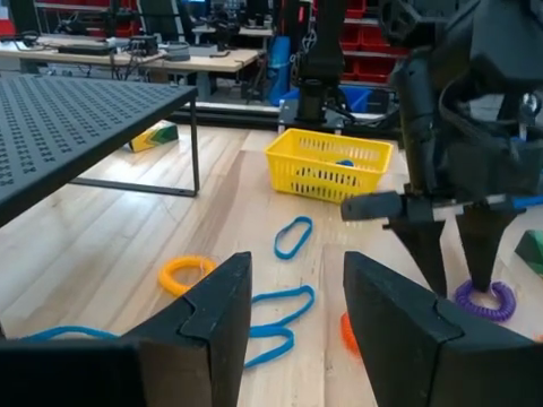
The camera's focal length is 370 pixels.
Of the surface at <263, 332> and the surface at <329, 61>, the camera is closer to the surface at <263, 332>.
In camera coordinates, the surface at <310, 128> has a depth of 27.0 in.
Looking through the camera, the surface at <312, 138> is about 21.7 in away.
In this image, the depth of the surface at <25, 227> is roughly 15.5 in.
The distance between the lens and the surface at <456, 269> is 14.3 in.
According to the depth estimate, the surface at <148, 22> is 127.3 in from the camera.
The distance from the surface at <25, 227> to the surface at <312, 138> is 15.2 in.
